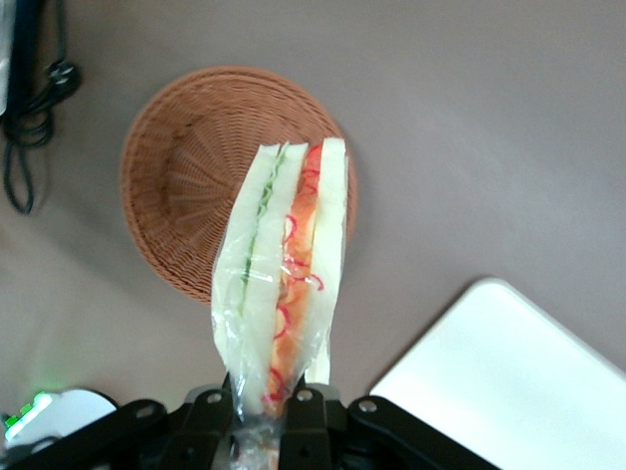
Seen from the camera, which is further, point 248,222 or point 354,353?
point 354,353

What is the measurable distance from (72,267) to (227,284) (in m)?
0.552

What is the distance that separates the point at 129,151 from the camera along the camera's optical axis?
0.468m

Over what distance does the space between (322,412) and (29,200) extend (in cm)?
62.5

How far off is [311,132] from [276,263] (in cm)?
34.7

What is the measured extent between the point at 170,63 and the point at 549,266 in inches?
21.38

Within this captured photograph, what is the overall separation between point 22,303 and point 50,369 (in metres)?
0.118

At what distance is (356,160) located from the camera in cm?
48.5

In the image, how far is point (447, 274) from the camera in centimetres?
49.9

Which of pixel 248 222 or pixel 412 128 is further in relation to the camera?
pixel 412 128

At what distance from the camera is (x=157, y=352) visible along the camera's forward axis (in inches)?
23.21

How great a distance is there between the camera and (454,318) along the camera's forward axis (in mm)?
506

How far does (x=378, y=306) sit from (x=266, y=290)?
0.410m

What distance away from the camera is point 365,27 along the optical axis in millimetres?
451

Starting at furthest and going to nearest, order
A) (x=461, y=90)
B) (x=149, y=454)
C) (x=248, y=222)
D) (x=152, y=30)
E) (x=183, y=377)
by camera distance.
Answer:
1. (x=183, y=377)
2. (x=152, y=30)
3. (x=461, y=90)
4. (x=248, y=222)
5. (x=149, y=454)

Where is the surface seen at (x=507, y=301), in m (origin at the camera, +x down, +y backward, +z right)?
(0.085, -0.491, 0.250)

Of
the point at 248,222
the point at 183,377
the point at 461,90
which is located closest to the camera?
the point at 248,222

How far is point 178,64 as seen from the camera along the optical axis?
49.0cm

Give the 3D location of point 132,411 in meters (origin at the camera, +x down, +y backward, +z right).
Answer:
(0.049, -0.106, -0.050)

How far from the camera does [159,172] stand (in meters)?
0.504

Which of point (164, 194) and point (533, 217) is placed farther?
point (164, 194)

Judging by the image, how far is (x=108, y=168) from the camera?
535 mm

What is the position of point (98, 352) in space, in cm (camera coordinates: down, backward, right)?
(18.4, -60.5, -33.9)
